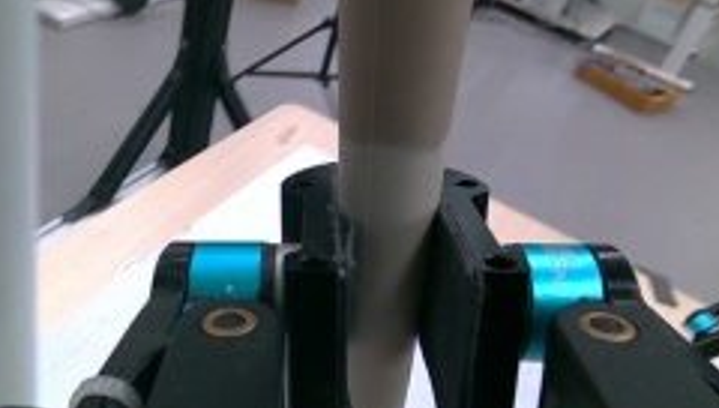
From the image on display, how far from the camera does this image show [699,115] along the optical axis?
3037 millimetres

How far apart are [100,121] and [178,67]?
41.1 centimetres

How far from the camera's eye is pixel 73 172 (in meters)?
1.537

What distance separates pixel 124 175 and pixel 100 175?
3.86 inches

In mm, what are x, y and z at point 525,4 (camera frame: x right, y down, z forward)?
(875, -1061, 3496)

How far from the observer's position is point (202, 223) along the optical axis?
1.753 feet

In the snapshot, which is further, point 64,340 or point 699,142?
point 699,142

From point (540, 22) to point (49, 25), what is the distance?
247.1cm

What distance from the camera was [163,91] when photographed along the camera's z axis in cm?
147.1

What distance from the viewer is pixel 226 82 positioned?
149.6 cm

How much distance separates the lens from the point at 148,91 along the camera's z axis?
192.0 centimetres

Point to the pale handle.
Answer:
(396, 55)

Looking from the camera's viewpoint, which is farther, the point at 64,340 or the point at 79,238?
the point at 79,238

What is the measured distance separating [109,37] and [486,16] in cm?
202.0

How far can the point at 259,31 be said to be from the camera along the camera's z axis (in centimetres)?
248.7

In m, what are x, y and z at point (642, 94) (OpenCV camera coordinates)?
(1.206, -0.471, 2.860)

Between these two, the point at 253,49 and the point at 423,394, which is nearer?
the point at 423,394

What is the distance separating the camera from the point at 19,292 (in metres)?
0.161
